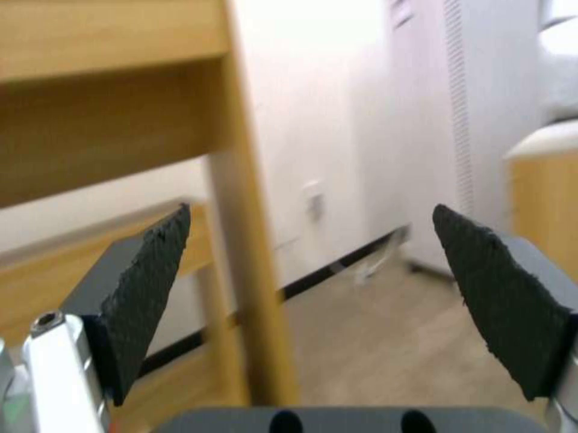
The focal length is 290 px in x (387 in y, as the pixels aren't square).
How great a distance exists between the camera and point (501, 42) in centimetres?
126.0

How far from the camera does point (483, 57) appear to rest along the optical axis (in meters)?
1.212

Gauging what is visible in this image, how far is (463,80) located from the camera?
1.164 m

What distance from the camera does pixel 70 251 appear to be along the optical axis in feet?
1.654

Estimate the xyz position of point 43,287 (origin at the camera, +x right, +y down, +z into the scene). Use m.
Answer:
(-0.421, 0.094, 0.494)

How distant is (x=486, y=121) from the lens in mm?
1240

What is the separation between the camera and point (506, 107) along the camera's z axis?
1.301 m

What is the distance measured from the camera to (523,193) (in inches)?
31.77

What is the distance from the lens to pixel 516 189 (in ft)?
2.688

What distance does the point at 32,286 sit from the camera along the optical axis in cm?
48.8
